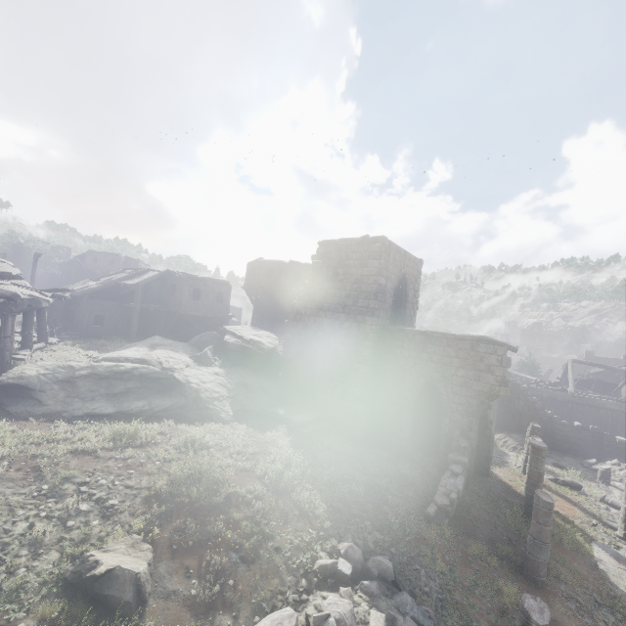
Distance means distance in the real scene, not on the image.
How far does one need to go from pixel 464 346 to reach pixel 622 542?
10.3 metres

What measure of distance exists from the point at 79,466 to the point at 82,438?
5.98 ft

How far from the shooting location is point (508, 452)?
22.5m

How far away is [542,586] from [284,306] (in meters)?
25.4

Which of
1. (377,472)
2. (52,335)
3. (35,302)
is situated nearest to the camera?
(377,472)

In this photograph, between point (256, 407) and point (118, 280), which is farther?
point (118, 280)

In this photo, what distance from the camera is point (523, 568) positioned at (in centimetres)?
979

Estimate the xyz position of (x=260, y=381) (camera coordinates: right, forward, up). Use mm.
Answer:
(-3077, 18406, -4055)

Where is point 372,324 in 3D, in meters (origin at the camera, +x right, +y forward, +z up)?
(3.01, 15.94, -0.57)

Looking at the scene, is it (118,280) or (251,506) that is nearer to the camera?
(251,506)

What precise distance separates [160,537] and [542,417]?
28.6 metres

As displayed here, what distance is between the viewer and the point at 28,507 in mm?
7191

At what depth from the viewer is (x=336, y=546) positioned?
27.9 ft

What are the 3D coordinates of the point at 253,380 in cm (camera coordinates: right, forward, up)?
(-343, 1816, -389)

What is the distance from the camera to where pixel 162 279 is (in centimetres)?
2561

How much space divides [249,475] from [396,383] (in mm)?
8861

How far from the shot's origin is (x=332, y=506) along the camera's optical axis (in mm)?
10055

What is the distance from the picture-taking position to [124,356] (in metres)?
15.3

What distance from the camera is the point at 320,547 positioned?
828 centimetres

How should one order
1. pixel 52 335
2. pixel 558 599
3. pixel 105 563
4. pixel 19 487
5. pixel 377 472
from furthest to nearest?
1. pixel 52 335
2. pixel 377 472
3. pixel 558 599
4. pixel 19 487
5. pixel 105 563

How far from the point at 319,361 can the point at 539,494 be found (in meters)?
10.8

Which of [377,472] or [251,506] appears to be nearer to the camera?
[251,506]

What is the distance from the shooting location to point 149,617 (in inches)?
231
